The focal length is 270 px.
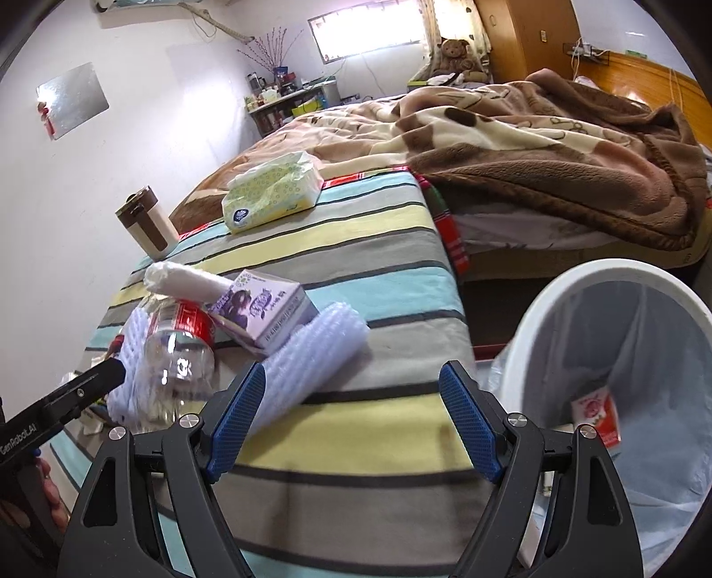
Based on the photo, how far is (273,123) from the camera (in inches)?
79.42

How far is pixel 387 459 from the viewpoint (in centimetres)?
12.1

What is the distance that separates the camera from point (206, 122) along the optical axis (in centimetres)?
146.3

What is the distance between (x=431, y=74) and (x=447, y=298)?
2434 millimetres

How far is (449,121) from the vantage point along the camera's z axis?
1.680ft

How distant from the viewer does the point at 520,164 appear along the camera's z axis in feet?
1.100

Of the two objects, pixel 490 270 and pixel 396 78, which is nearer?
pixel 490 270

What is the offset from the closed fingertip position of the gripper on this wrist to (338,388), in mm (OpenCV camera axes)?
(-8, 20, 30)

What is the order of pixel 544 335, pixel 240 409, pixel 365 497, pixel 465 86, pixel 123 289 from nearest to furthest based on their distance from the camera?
pixel 240 409
pixel 365 497
pixel 544 335
pixel 123 289
pixel 465 86

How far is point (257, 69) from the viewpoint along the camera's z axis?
1.802 m

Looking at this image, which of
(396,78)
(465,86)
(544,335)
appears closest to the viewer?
(544,335)

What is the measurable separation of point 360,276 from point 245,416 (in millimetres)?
153

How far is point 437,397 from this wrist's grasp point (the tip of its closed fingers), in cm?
5.1

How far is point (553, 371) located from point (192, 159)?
194.2 cm

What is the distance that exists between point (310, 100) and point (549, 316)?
2.361 metres

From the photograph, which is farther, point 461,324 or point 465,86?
point 465,86

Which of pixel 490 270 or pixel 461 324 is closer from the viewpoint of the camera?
pixel 461 324

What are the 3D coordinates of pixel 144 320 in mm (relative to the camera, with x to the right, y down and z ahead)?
(-189, 24, 202)

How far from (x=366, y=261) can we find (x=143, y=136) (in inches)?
64.95

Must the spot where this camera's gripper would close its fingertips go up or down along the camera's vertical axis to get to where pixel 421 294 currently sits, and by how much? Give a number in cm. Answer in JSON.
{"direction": "up", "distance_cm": 3.7}

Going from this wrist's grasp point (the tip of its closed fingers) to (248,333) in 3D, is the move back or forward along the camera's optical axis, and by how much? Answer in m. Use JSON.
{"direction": "forward", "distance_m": 0.031}

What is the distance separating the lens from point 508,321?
46.6 centimetres

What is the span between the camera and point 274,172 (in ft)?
1.105

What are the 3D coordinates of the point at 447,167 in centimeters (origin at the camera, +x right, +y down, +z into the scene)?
(18.2, -23.5, 44.3)

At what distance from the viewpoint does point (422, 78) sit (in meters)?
1.666

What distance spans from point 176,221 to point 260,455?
0.700 metres

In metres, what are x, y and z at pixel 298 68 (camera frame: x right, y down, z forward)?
(-0.472, -2.114, 1.870)
